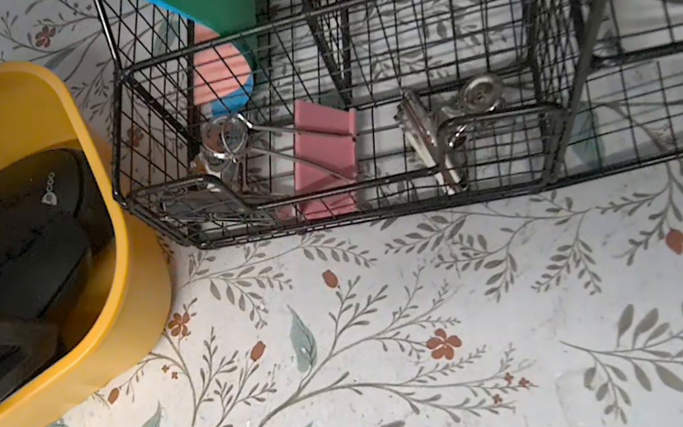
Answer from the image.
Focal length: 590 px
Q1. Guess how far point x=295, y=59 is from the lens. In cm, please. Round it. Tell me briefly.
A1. From where the picture was taken, point x=295, y=59 is about 35 centimetres away.

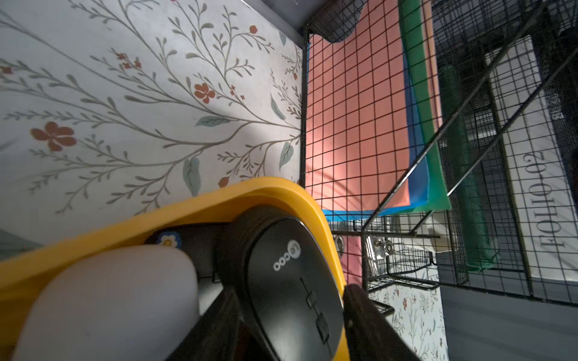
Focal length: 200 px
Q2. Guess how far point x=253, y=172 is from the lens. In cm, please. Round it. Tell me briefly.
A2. From where the picture was taken, point x=253, y=172 is about 18 centimetres away.

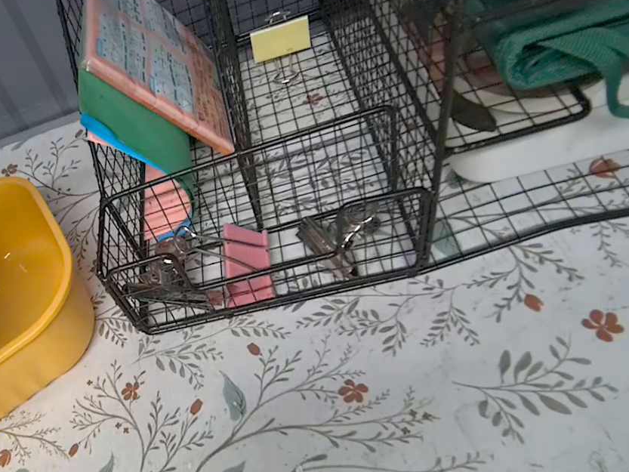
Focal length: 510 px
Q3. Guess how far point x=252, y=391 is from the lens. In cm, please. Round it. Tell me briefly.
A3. From where the picture was taken, point x=252, y=391 is about 31 centimetres away.

